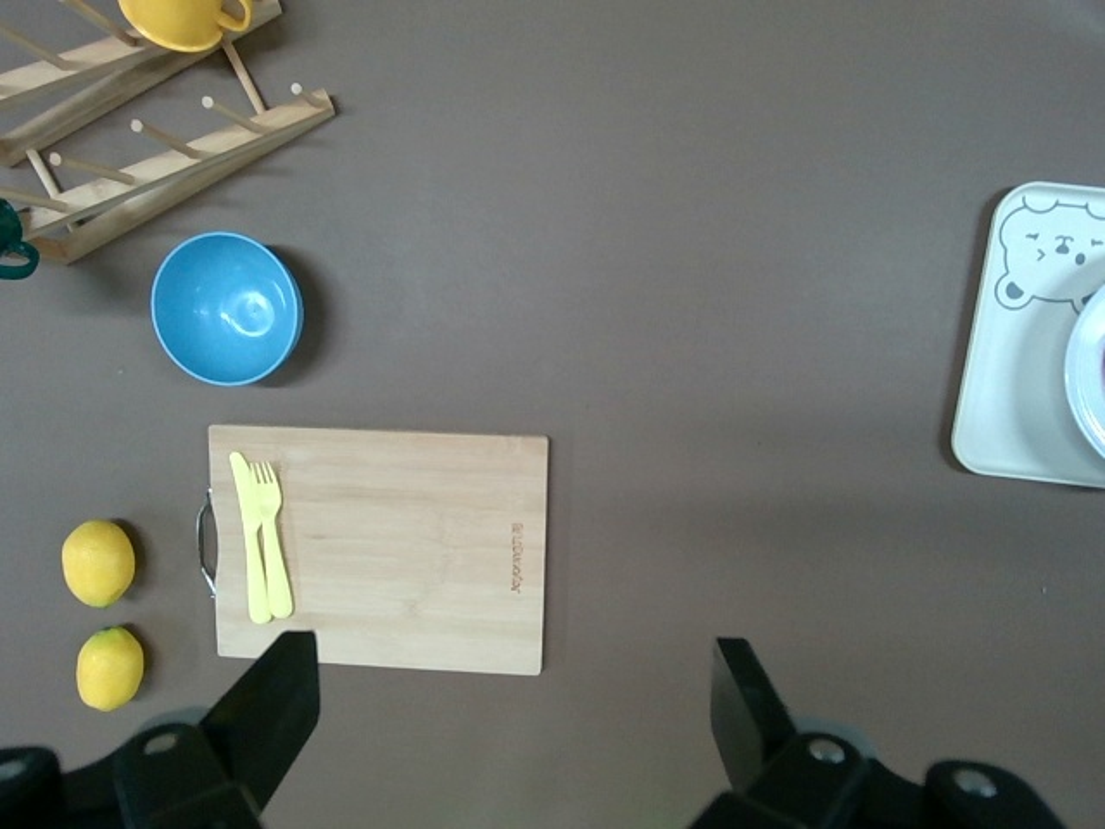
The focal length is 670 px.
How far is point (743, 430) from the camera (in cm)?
63.7
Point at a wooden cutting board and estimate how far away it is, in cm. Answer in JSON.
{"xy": [411, 531], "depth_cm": 64.8}
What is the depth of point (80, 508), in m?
0.670
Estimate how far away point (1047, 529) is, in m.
0.638
